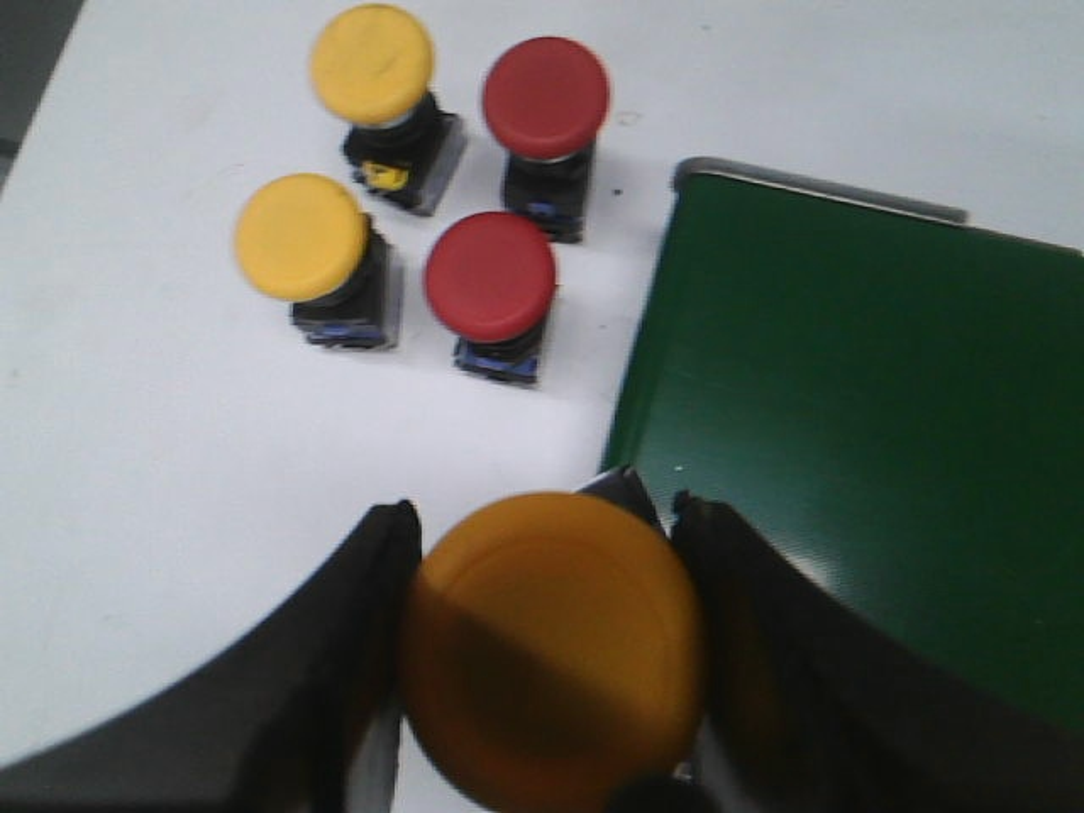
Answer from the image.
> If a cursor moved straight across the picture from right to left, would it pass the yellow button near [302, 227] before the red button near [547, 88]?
no
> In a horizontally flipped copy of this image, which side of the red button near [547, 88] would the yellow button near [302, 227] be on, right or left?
right
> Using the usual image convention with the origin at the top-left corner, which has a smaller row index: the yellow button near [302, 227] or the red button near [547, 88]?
the red button
